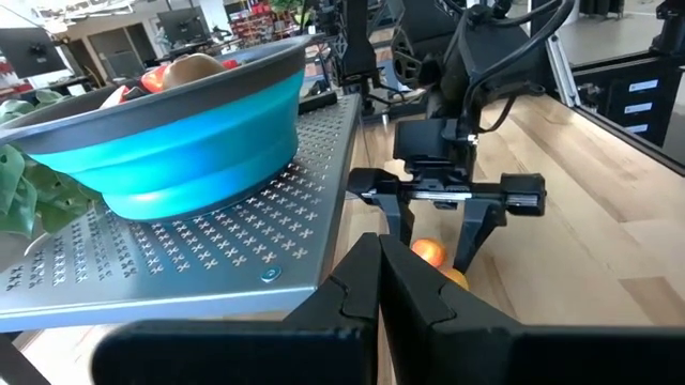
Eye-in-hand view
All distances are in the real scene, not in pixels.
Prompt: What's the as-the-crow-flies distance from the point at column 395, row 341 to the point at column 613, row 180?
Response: 444 mm

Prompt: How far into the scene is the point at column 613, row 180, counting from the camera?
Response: 402 mm

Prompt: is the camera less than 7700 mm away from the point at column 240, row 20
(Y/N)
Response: Y

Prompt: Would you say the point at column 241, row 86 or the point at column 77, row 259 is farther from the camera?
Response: the point at column 77, row 259

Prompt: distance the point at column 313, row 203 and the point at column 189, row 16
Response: 4483 mm

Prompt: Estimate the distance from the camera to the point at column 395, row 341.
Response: 83 mm

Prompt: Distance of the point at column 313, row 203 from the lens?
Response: 210 mm

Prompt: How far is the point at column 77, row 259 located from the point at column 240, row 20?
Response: 4231 mm

